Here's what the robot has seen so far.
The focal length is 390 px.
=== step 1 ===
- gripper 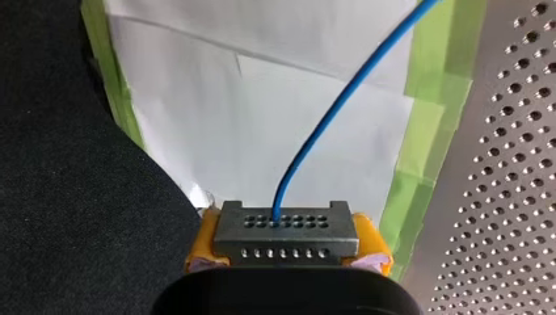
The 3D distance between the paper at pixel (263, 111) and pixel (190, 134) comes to 13.8 cm.
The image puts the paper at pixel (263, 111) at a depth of 45.4 cm.
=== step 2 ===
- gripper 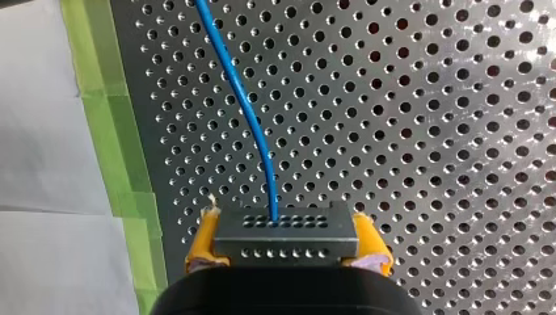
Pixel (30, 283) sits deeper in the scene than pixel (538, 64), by 19.5 cm.
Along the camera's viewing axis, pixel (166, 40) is 33.2 cm out.
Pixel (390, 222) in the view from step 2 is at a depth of 33.2 cm.
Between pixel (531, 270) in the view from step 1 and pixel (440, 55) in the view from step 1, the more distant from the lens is pixel (531, 270) in the view from step 1.
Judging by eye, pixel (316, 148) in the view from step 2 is 32.9 cm from the camera.
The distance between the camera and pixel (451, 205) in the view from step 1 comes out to 39.3 cm.
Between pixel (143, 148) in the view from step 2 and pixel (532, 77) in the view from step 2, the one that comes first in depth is pixel (532, 77) in the view from step 2.
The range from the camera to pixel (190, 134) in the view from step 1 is 54.3 cm.
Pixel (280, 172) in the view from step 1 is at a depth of 50.0 cm.
